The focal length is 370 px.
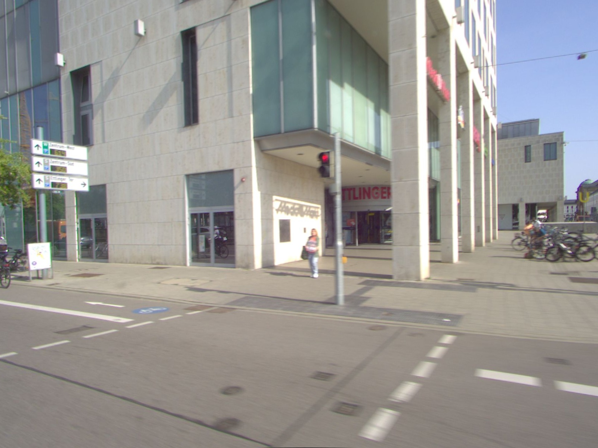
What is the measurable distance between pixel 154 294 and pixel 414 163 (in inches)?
315

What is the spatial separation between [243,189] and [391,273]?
235 inches

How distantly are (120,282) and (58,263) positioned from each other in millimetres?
8839

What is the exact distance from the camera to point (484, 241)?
27.7 m

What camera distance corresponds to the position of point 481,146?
23.3 metres

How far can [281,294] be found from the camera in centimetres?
914

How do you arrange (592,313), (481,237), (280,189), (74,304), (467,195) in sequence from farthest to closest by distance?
1. (481,237)
2. (467,195)
3. (280,189)
4. (74,304)
5. (592,313)

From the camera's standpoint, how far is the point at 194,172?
47.9 ft

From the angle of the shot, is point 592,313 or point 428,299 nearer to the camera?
point 592,313

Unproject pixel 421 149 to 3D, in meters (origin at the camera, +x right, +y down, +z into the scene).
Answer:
(3.62, -2.11, 10.79)

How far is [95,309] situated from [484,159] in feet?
91.1

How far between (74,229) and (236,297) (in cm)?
1355

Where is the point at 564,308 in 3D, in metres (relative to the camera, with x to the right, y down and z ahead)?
(5.19, 1.58, 7.07)

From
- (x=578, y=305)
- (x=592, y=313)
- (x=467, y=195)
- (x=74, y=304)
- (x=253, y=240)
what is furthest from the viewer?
(x=467, y=195)

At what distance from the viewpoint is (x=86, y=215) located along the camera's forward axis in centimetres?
1819

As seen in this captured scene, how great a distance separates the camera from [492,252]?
64.3ft

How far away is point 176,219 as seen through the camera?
594 inches

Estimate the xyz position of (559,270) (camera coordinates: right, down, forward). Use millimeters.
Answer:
(9175, 1592, 12738)

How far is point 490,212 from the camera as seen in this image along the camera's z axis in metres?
27.6

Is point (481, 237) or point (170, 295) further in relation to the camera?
point (481, 237)

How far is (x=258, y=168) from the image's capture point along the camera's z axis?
13603 millimetres

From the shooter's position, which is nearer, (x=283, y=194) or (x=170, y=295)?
(x=170, y=295)

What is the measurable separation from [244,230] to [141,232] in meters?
5.59
